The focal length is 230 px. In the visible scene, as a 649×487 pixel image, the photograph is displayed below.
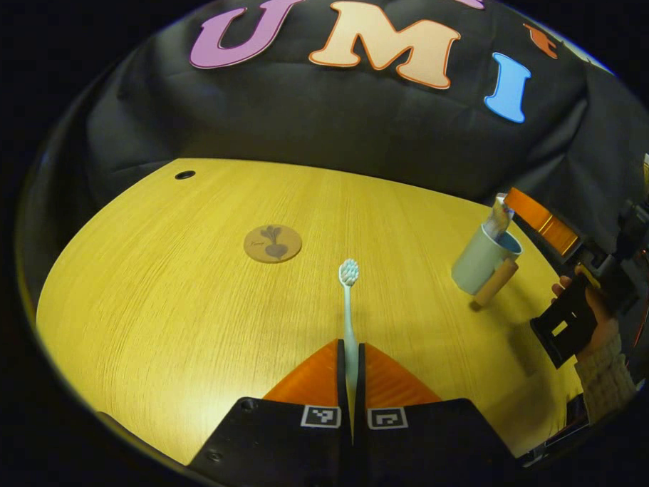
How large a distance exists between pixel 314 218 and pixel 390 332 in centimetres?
24.8

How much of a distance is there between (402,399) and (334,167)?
60.0 centimetres

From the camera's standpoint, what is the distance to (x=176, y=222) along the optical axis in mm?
336

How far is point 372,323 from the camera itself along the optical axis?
0.234m

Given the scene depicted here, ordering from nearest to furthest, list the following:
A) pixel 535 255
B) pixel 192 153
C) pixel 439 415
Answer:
1. pixel 439 415
2. pixel 535 255
3. pixel 192 153

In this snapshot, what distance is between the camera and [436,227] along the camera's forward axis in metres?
0.427

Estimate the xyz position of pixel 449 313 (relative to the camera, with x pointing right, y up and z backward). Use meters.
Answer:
(0.160, -0.103, -0.252)

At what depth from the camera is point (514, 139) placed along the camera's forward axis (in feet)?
1.426

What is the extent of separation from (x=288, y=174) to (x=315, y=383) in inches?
20.73

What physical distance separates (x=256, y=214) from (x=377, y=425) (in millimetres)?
378

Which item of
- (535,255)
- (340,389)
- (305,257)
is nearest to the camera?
(340,389)

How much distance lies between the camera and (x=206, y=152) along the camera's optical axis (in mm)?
551

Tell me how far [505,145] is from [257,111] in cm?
69.9

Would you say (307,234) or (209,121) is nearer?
(307,234)

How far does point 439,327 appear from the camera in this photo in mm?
233

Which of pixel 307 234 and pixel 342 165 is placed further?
pixel 342 165

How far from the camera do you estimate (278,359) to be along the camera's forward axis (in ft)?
0.621

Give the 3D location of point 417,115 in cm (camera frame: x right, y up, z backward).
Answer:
(21.7, 37.0, -45.1)

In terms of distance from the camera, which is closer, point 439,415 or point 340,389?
point 439,415

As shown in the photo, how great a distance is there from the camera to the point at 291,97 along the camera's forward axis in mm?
442

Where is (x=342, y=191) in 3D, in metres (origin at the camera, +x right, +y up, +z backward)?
(0.037, 0.132, -0.497)

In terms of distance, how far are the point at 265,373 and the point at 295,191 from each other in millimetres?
390

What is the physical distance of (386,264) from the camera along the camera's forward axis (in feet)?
1.044
